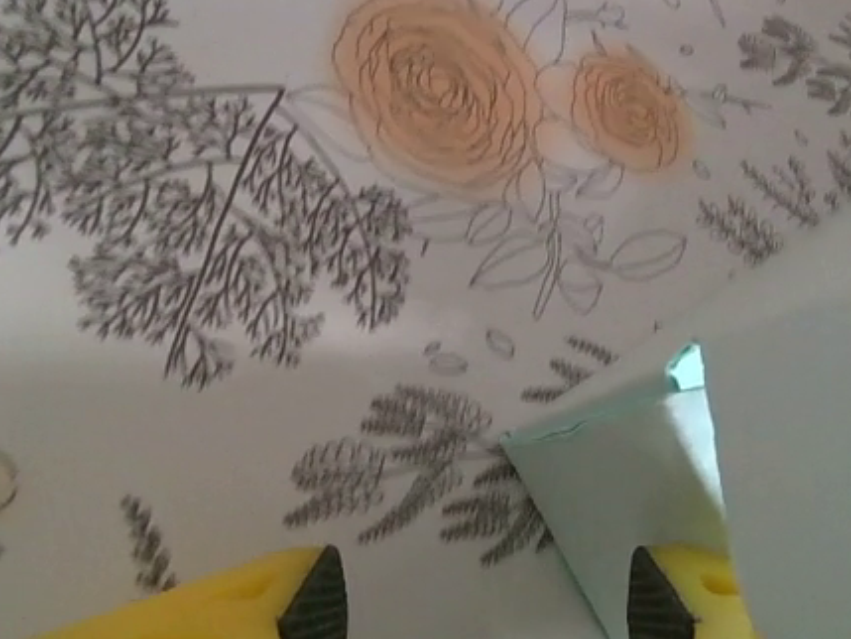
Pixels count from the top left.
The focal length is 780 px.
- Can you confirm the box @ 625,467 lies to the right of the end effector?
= yes
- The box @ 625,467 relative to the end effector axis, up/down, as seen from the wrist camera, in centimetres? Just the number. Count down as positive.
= -1.3
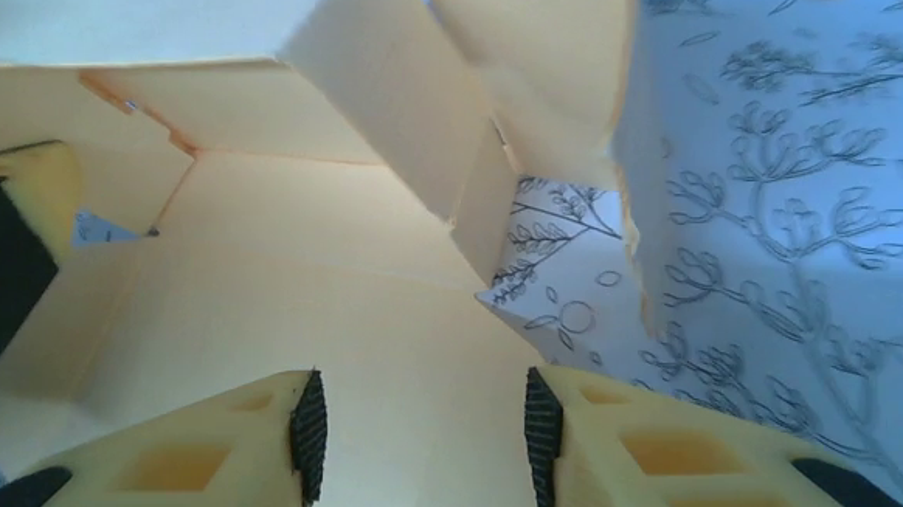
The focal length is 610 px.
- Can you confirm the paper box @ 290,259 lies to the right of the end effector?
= no
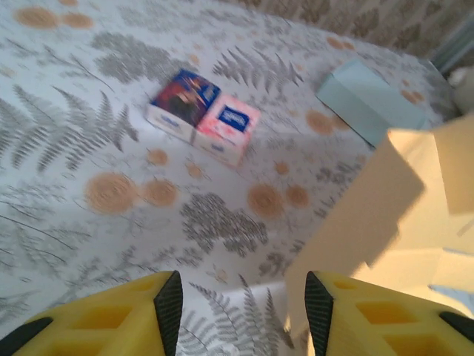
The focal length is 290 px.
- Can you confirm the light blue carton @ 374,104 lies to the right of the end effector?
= yes
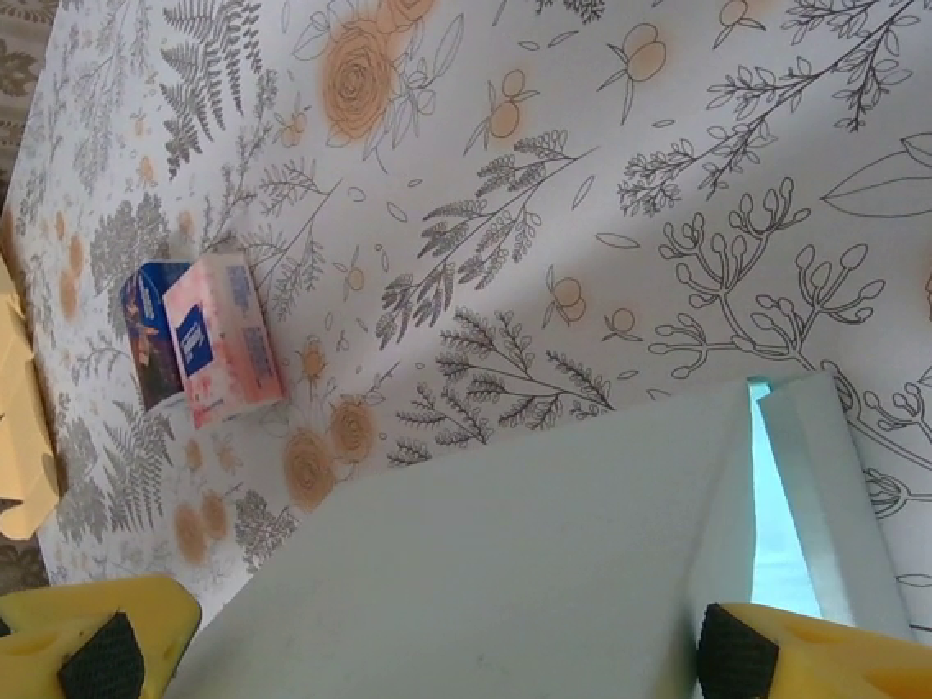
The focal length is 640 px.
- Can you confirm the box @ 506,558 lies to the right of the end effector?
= yes
